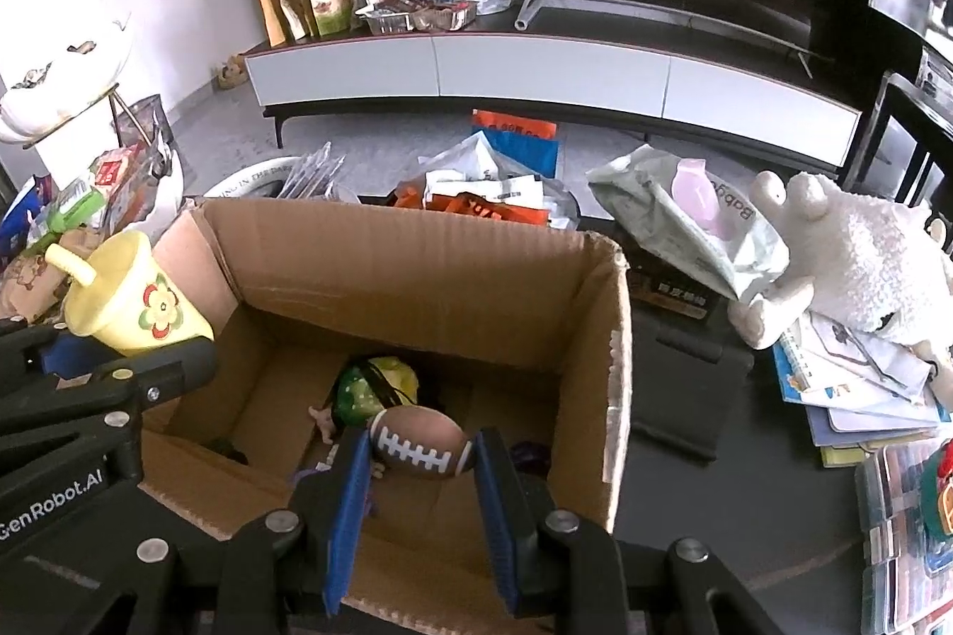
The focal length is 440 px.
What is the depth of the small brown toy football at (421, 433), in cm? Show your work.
Real size: about 1.9 cm
Endpoints: (412, 473), (428, 407)
Size in pixels = sqrt((428 - 412)^2 + (473 - 407)^2) = 68 px
Distance = focal length * real size / size in pixels = 440 * 1.9 / 68 = 12.3 cm
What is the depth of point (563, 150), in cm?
123.0
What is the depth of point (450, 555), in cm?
22.2
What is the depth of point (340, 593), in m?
0.066
